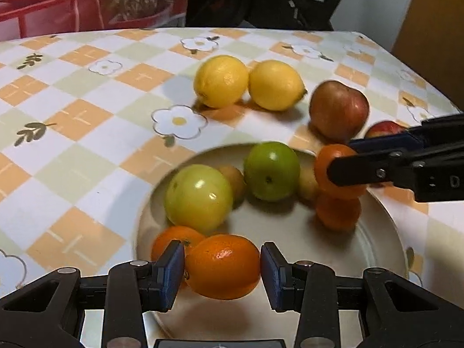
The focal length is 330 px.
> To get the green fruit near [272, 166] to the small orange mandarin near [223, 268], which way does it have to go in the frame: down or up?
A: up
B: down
B
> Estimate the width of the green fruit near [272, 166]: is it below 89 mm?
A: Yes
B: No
A
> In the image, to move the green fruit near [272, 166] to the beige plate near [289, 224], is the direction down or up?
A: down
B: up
A
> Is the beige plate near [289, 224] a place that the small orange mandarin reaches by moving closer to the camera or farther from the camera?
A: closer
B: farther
B
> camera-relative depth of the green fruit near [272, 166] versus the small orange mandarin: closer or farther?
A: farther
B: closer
A
